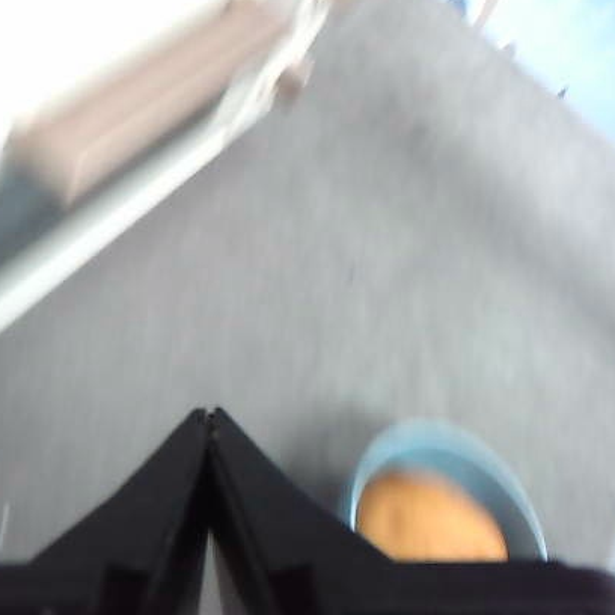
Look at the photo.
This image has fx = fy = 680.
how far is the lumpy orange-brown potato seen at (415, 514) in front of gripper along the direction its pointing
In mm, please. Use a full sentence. Looking down the gripper's axis, the fingertips are behind the lumpy orange-brown potato seen at (415, 514) by 193 mm.
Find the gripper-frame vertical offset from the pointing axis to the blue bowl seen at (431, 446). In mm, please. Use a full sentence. For the arm to point straight at the blue bowl seen at (431, 446), its up/down shift in the gripper frame is 150 mm down.
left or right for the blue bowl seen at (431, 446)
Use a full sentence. To reach the blue bowl seen at (431, 446), the hand has to go right.
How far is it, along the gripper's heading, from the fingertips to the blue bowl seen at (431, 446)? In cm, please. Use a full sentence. The forward offset of the blue bowl seen at (431, 446) from the gripper's fingertips along the gripper's pointing direction is 23.4 cm.
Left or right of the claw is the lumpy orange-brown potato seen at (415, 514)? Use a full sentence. To center on the lumpy orange-brown potato seen at (415, 514), the arm must translate right.
